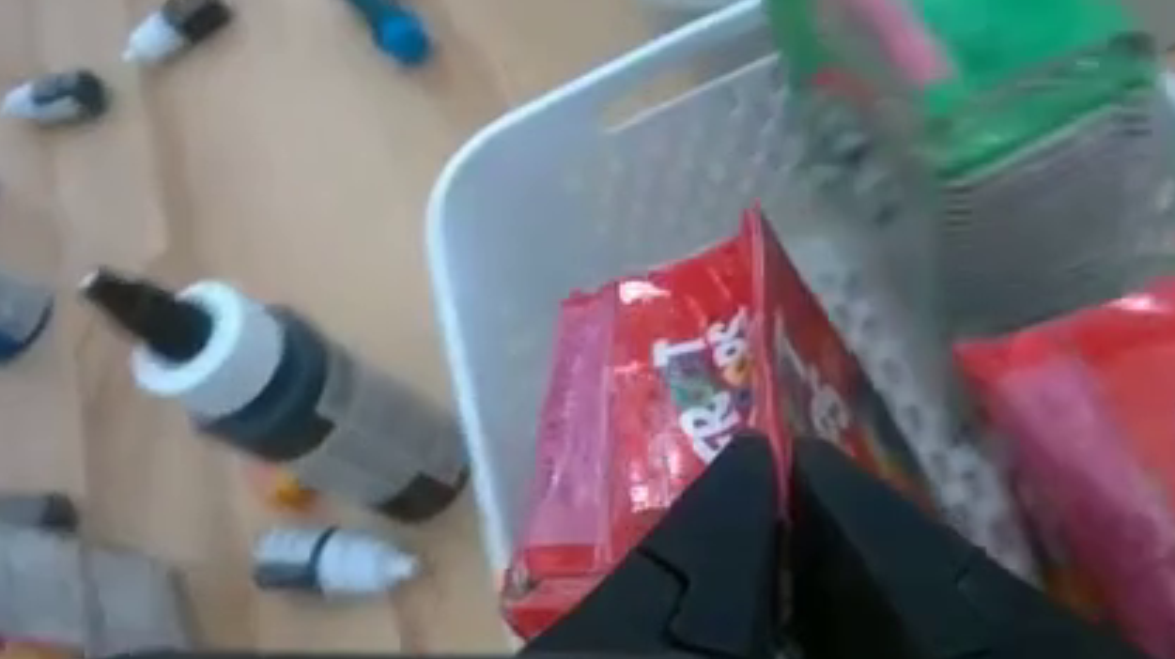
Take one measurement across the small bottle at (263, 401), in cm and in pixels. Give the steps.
Physical span ≈ 3.2 cm
Edge pixels: (239, 446), (306, 322)
Span in the image = sqrt((306 - 239)^2 + (446 - 322)^2) = 141 px
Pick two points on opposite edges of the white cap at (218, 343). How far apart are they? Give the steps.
Physical span ≈ 2.5 cm
Edge pixels: (175, 399), (252, 302)
Span in the image = sqrt((252 - 175)^2 + (399 - 302)^2) = 124 px
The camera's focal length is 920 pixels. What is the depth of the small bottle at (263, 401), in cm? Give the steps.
Depth = focal length * physical span / span in the image = 920 * 3.2 / 141 = 20.9 cm
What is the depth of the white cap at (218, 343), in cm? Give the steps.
Depth = focal length * physical span / span in the image = 920 * 2.5 / 124 = 18.5 cm
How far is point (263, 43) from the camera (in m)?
0.378
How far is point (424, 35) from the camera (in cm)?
34.6
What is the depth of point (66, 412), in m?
0.319
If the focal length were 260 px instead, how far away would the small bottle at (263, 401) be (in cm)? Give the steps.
Depth = focal length * physical span / span in the image = 260 * 3.2 / 141 = 5.9 cm
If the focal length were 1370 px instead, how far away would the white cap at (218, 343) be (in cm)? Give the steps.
Depth = focal length * physical span / span in the image = 1370 * 2.5 / 124 = 27.6 cm
